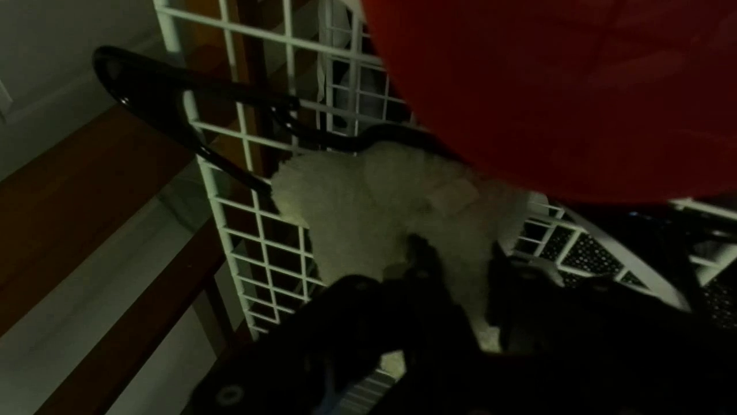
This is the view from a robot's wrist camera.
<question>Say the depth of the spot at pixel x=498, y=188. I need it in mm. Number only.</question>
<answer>160</answer>
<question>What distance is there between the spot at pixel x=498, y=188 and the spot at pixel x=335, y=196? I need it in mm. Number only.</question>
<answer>64</answer>
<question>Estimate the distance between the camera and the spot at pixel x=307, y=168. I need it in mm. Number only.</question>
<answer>177</answer>
